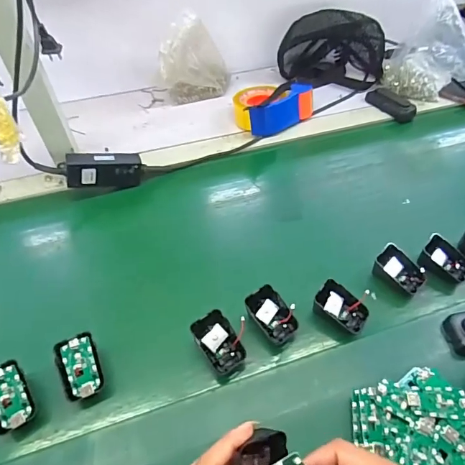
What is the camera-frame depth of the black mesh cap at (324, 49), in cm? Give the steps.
Edges: (277, 52), (385, 51)
Real span across the view: about 24.9 cm
Span in pixels = sqrt((385 - 277)^2 + (52 - 51)^2) = 108 px
Focal length: about 400 px
Depth = focal length * real span / span in pixels = 400 * 24.9 / 108 = 92.2 cm
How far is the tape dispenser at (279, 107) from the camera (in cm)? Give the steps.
Edges: (234, 114), (313, 106)
Real span across the view: about 16.2 cm
Span in pixels = sqrt((313 - 234)^2 + (114 - 106)^2) = 79 px
Depth = focal length * real span / span in pixels = 400 * 16.2 / 79 = 82.0 cm
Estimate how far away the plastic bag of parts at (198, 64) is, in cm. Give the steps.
Edges: (182, 15), (223, 95)
Real span across the view: about 18.9 cm
Span in pixels = sqrt((223 - 182)^2 + (95 - 15)^2) = 90 px
Depth = focal length * real span / span in pixels = 400 * 18.9 / 90 = 84.0 cm
